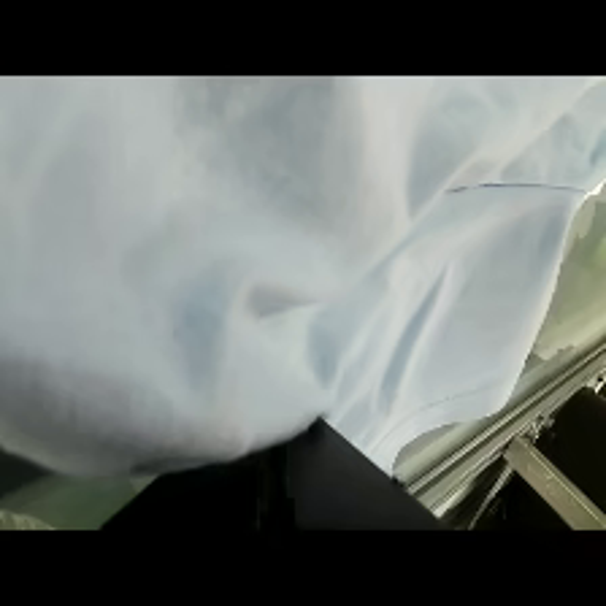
Checking: how far is the surface at [574, 426] from my camera right now?
Answer:
0.503 m.
From this vantage point, how far off is the surface at [574, 450]?
Answer:
0.496 m.
What distance is the surface at [561, 445] from the camera at?
Answer:
0.500 m.
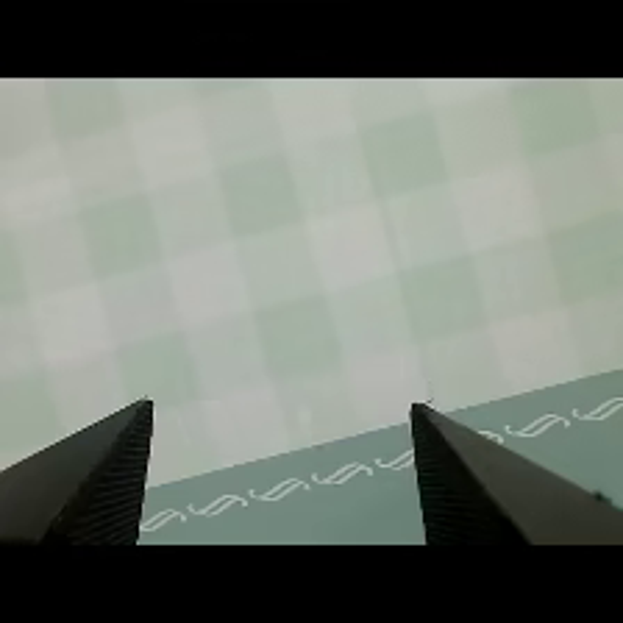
Checking: how far is the surface at [301, 184] from my camera right now?
Answer:
0.352 m.
From this vantage point, how far off is the surface at [532, 318]?
Answer:
0.346 m.
What distance is the surface at [454, 223] from the camera at?
Answer:
0.348 m.
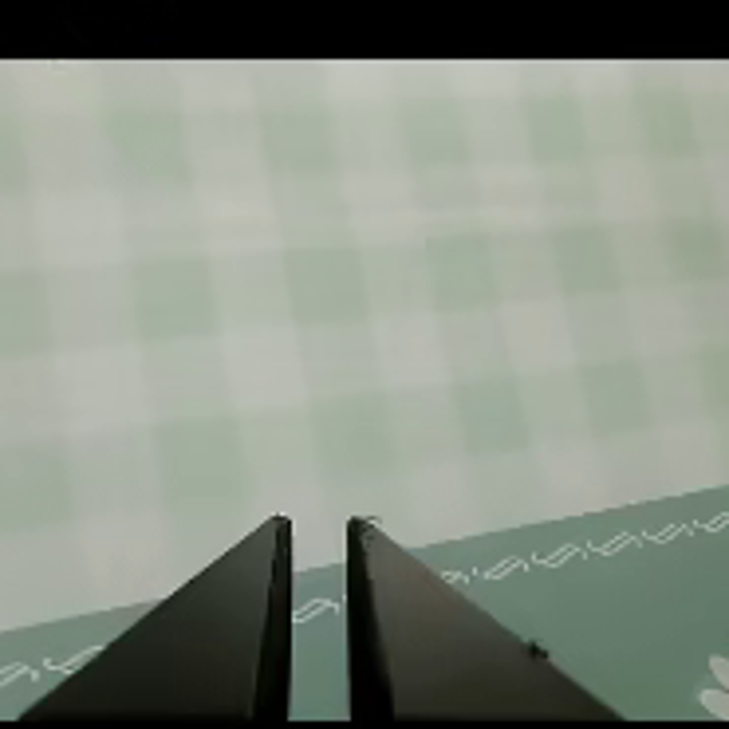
Checking: how far is the surface at [612, 569] from my camera right now?
Answer:
0.500 m.
From this vantage point, how far off is the surface at [120, 522]?
Answer:
0.416 m.
What distance is the surface at [329, 108] from the camera at?
Answer:
0.502 m.
